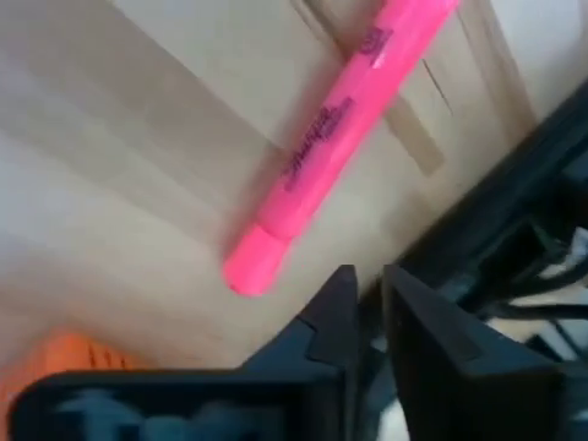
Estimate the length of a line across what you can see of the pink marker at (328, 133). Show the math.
Real span ≈ 1.8 cm
Edge pixels: (312, 122), (355, 151)
Span in the image = √((355 − 312)² + (151 − 122)²) = 52 px
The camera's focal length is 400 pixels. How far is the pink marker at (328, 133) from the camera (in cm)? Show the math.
Depth = focal length × real span / span in the image = 400 × 1.8 / 52 = 13.8 cm
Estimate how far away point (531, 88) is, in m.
0.178
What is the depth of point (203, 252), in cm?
15.8
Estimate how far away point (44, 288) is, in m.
0.139
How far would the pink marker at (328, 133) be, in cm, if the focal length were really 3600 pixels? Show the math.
Depth = focal length × real span / span in the image = 3600 × 1.8 / 52 = 124.6 cm
